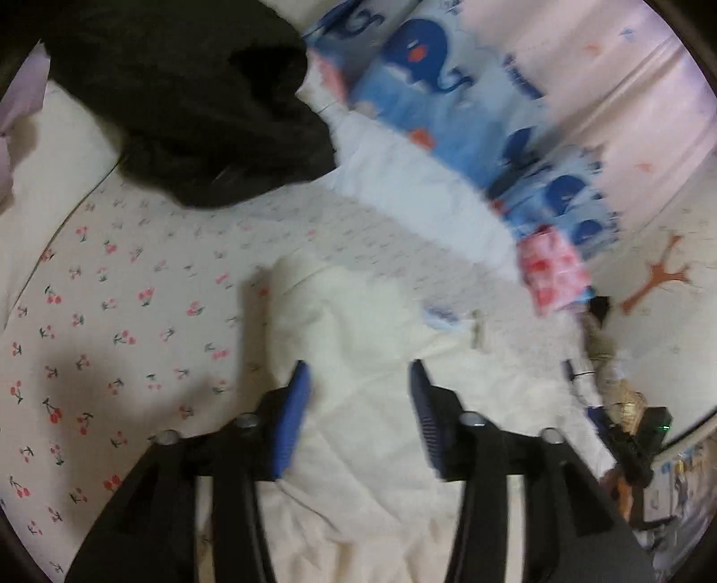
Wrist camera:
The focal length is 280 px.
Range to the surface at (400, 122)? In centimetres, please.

72.2 cm

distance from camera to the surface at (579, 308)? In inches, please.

34.8 in

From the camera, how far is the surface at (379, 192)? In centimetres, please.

51.5 cm

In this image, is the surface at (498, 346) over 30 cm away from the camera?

yep

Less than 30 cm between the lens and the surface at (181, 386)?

yep

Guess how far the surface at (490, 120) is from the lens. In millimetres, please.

713 mm

